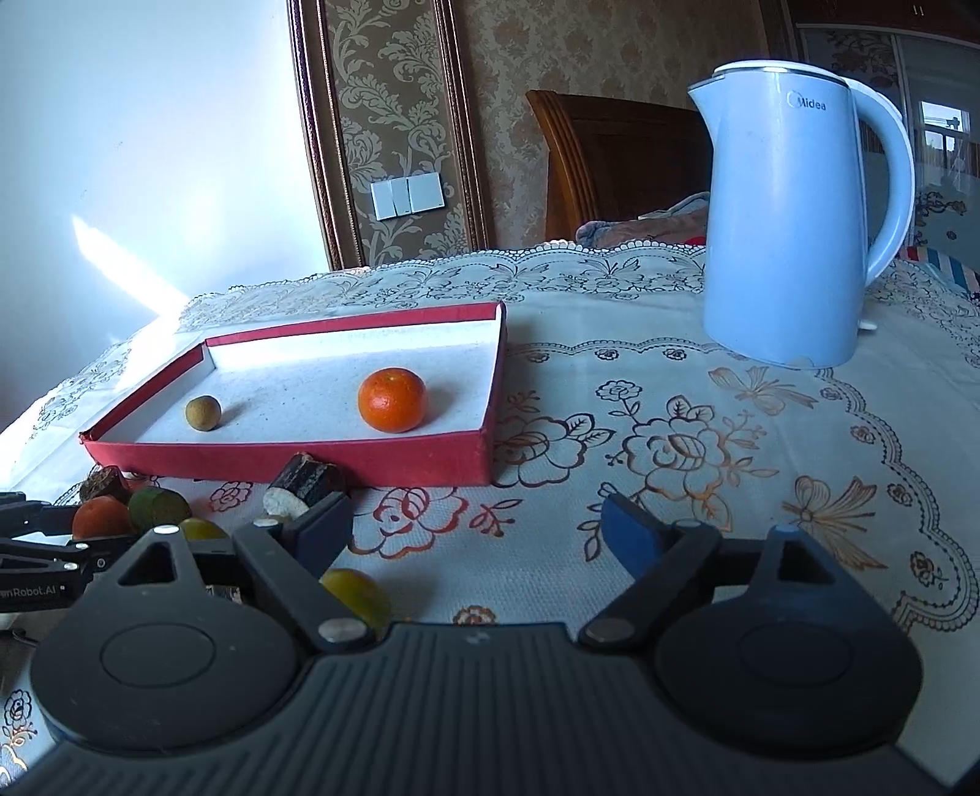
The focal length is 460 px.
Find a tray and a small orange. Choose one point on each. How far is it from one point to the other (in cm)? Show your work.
Tray: at (283, 385), depth ≈ 36.9 cm
Small orange: at (392, 401), depth ≈ 26.3 cm
Offset in the image plane ≈ 11.7 cm
Depth offset = 36.9 − 26.3 = 10.6 cm
Distance = √(offset in the image plane² + depth offset²) = √(11.7² + 10.6²) = 15.8 cm
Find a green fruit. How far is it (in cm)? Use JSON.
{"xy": [154, 507], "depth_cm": 19.9}
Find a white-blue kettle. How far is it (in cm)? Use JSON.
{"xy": [791, 264], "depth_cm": 26.5}
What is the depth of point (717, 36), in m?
1.438
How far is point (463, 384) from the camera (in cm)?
32.3
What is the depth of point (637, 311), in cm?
41.0
